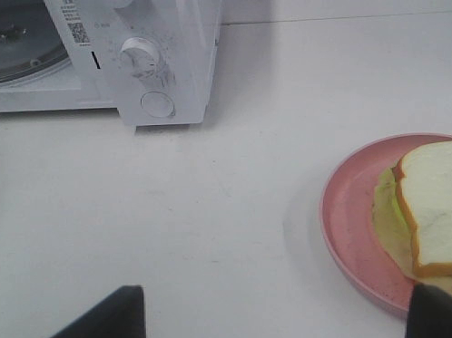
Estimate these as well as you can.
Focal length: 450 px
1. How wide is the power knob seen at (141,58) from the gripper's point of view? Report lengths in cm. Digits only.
3.8
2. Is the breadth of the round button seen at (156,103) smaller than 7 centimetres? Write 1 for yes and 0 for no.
1
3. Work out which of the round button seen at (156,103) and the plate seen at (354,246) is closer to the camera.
plate
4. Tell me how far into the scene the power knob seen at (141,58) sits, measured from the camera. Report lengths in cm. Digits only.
43.6
